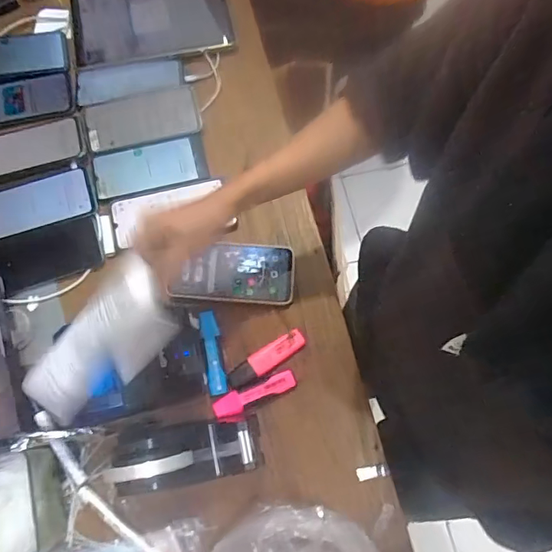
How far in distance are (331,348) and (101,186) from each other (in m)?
0.385

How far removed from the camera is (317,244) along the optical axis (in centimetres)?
62.6

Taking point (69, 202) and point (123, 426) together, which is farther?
point (69, 202)

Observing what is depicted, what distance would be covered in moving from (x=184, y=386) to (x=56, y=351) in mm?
165

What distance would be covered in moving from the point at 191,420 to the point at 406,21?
950 mm

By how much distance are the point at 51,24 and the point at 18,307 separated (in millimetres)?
479

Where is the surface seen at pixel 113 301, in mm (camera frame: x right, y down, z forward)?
(-156, 25, 422)

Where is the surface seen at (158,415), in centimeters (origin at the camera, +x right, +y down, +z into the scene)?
(-14.3, 16.8, 54.1)

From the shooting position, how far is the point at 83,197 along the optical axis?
612 millimetres

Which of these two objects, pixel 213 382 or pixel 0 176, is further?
pixel 0 176

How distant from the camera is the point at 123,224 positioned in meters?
0.605

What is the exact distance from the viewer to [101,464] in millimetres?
530

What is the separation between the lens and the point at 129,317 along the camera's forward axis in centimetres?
42.2

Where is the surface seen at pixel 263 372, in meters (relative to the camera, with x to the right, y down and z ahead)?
(-0.017, 0.119, 0.559)

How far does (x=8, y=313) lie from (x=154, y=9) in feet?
1.763

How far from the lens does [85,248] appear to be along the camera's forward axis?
0.598 meters

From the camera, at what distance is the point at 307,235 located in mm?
629

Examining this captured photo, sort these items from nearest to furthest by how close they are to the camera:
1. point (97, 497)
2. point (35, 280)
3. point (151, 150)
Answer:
point (97, 497), point (35, 280), point (151, 150)

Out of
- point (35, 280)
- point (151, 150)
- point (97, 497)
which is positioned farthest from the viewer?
point (151, 150)

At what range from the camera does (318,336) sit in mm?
590

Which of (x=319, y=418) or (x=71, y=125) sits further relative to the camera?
(x=71, y=125)

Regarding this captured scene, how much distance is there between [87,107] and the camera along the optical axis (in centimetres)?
65.5

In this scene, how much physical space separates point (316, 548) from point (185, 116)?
58.1 centimetres
